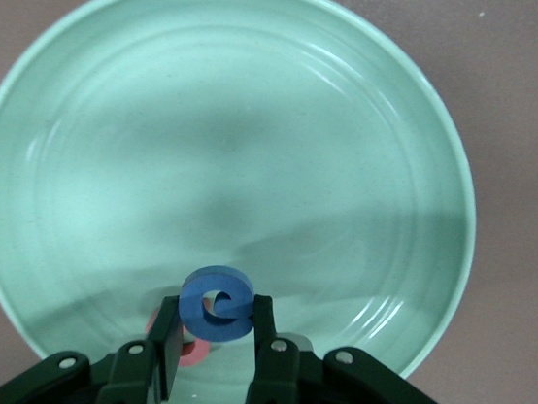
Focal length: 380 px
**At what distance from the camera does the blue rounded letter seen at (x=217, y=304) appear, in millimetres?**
148 millimetres.

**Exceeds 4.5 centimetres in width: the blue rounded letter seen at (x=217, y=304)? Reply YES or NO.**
NO.

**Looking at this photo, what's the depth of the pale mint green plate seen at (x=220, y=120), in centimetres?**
15.8 centimetres.

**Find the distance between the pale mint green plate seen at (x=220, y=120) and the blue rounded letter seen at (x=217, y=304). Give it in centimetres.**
7.4 centimetres.

